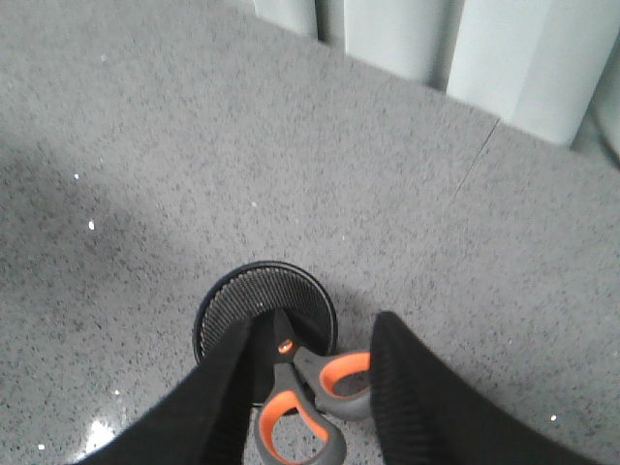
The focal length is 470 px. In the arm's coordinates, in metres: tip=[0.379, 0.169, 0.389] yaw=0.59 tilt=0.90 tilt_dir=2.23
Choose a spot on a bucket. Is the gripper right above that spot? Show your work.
Bucket: at (224, 315)
Going straight down, the gripper lands at: (336, 421)
Error right in the picture ≈ -0.074 m
Error up in the picture ≈ 0.077 m
Picture right, in the arm's axes = (cos(yaw), sin(yaw)) = (cos(0.59), sin(0.59)) = (0.831, 0.556)
Picture up, in the arm's axes = (-sin(yaw), cos(yaw)) = (-0.556, 0.831)
Move = error right × picture right + error up × picture up = -0.074 × (0.831, 0.556) + 0.077 × (-0.556, 0.831) = (-0.104, 0.023) m
New position = tip + move = (0.379, 0.169) + (-0.104, 0.023) = (0.275, 0.192) m
Length of the move = √((-0.104)² + 0.023²) = 0.107 m
Lined up (within 0.02 m)? 0.107 ≥ 0.02, so no
